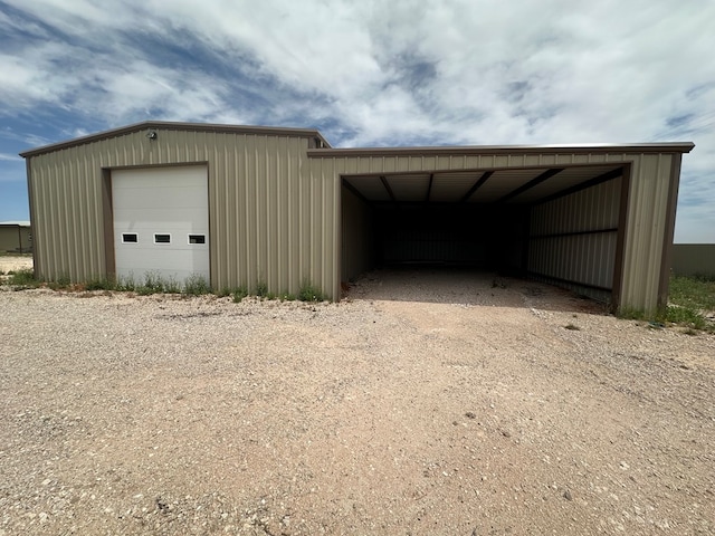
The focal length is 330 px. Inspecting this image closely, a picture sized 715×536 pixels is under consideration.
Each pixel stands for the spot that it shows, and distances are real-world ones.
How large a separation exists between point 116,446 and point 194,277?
691cm

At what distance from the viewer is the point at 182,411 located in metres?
2.81

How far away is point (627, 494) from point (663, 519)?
7.4 inches

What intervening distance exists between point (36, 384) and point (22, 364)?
814 millimetres

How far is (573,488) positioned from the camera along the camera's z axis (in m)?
2.04

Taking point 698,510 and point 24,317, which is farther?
point 24,317

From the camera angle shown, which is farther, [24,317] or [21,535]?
[24,317]

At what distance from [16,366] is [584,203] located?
39.5 feet

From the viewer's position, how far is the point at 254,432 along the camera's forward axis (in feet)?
8.30

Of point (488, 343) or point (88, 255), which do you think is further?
point (88, 255)

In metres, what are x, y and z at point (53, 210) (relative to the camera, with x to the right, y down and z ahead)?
(-8.82, -1.67, 9.63)

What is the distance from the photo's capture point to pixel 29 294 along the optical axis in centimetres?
830

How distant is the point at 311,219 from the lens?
25.4ft

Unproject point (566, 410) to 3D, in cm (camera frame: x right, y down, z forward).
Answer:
(188, 128, 299)

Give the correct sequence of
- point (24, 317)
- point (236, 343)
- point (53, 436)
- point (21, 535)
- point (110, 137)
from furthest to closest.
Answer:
1. point (110, 137)
2. point (24, 317)
3. point (236, 343)
4. point (53, 436)
5. point (21, 535)

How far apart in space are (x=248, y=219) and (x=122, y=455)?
6.44 m

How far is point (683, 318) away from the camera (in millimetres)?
6355

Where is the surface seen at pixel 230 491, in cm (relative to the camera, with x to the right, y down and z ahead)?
(-74, 131, 195)

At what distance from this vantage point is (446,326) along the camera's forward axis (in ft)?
19.1

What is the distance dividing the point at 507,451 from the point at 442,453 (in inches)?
18.7

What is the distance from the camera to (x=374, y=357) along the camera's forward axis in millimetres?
4223

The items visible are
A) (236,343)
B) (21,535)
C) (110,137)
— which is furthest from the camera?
(110,137)

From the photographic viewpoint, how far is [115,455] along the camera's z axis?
7.34ft
